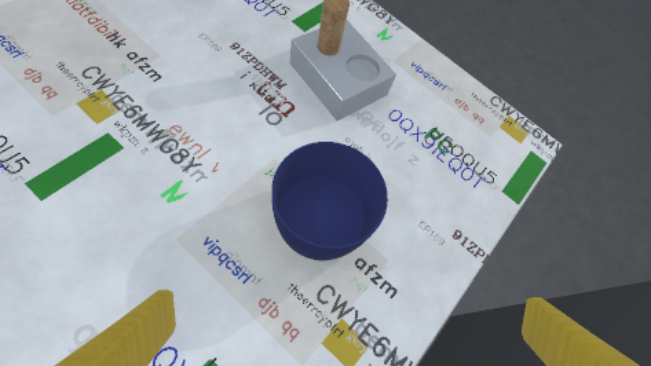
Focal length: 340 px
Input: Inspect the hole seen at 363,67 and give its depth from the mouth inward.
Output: 0.3in
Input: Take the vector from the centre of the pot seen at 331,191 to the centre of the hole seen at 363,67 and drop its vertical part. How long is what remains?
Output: 6.9in
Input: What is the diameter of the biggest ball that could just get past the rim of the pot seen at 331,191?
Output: 3.8in
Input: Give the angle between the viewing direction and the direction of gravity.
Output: 28 degrees
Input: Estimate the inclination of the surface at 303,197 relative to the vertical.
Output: 90 degrees
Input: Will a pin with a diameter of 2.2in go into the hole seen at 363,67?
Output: no
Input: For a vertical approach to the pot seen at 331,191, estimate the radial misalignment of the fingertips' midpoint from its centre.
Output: 4.5in
